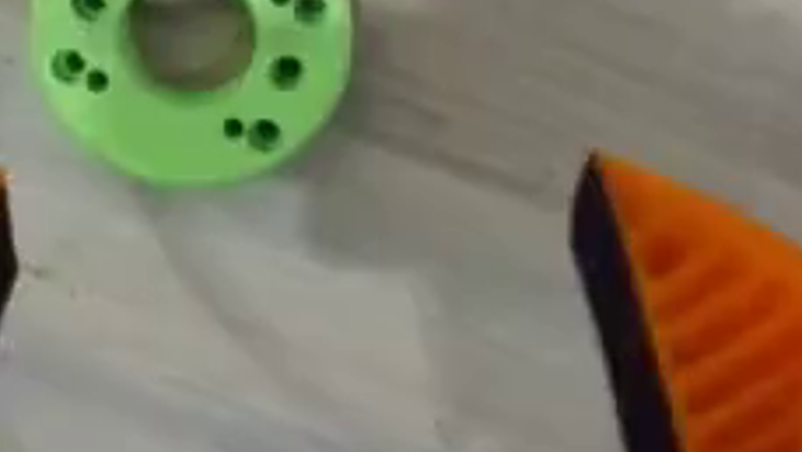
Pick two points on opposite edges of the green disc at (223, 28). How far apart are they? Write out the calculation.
True size ≈ 8.7 cm
Edge pixels: (33, 28), (351, 28)
Apparent size = 351 - 33 = 318 px
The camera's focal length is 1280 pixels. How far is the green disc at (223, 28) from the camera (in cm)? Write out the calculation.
Distance = focal length × true size / apparent size = 1280 × 8.7 / 318 = 35.0 cm
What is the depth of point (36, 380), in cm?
40.3
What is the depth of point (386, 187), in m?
0.376
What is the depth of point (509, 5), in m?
0.358
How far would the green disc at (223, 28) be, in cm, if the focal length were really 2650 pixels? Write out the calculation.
Distance = focal length × true size / apparent size = 2650 × 8.7 / 318 = 72.5 cm
